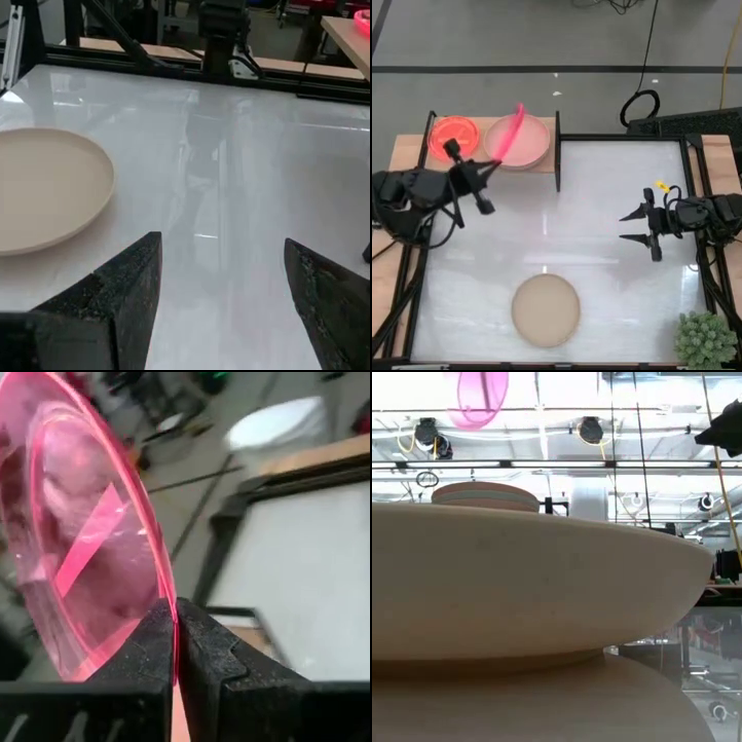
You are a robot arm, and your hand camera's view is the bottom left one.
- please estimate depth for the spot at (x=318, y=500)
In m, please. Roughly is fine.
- Close to 0.70 m.
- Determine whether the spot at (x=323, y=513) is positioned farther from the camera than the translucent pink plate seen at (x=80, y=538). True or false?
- true
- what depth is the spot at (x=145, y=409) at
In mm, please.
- Approximately 4248 mm.
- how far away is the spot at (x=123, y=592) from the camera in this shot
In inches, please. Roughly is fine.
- Close to 6 in.
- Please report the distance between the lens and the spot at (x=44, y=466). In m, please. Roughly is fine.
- 0.16 m.
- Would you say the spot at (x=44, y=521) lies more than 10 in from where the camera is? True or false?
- false
